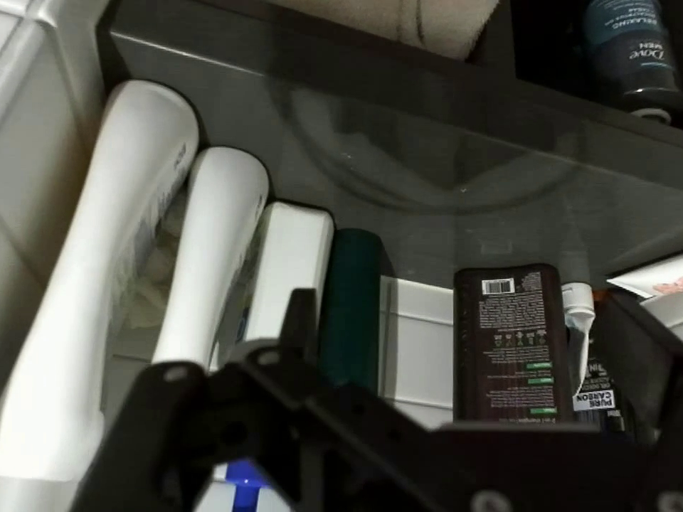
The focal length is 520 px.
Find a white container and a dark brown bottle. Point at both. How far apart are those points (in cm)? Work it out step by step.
White container: pixel (287, 274), depth ≈ 34.0 cm
Dark brown bottle: pixel (511, 334), depth ≈ 39.5 cm
Gap across the image ≈ 16.9 cm
Depth gap = 39.5 - 34.0 = 5.5 cm
Total distance = √(gap across the image² + depth gap²) = √(16.9² + 5.5²) = 17.8 cm
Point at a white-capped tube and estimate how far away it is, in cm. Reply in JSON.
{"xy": [577, 306], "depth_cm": 42.2}
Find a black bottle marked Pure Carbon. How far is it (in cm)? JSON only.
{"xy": [593, 400], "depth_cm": 41.6}
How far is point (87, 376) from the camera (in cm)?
21.1
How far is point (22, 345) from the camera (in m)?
0.242
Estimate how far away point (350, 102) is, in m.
0.274
